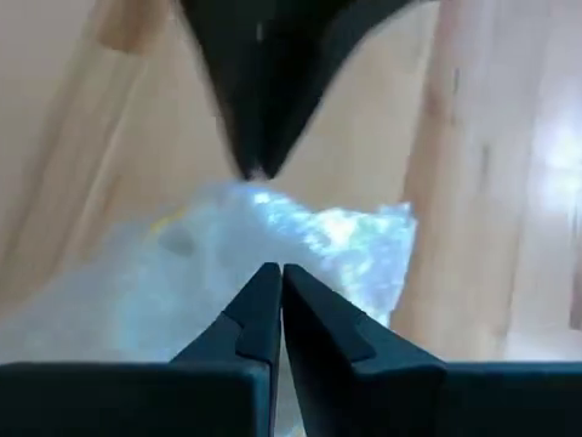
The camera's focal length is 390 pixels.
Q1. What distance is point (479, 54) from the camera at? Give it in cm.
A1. 25.0

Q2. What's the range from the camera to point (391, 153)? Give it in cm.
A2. 22.7

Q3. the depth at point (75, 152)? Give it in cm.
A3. 18.8

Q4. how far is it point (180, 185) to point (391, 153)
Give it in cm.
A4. 11.8

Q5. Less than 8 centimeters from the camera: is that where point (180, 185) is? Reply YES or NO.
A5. NO

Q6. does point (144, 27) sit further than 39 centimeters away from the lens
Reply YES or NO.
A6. NO

